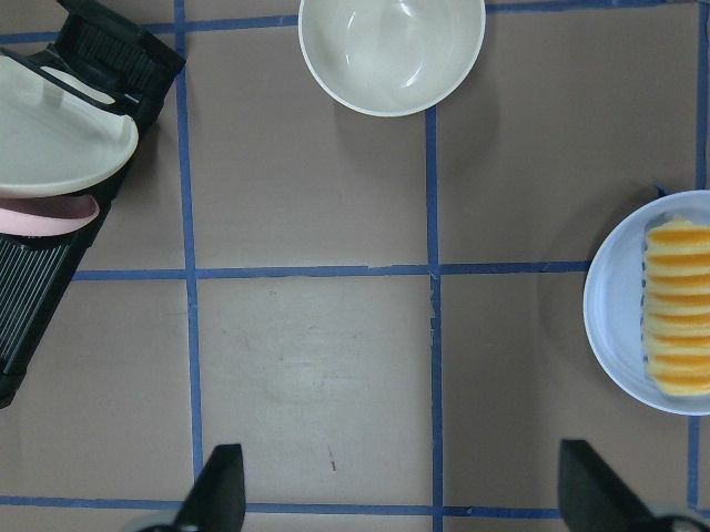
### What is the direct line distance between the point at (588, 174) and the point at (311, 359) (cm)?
31.7

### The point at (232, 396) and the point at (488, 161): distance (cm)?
34.0

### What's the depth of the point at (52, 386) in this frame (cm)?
53.1

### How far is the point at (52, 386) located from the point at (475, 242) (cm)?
45.4

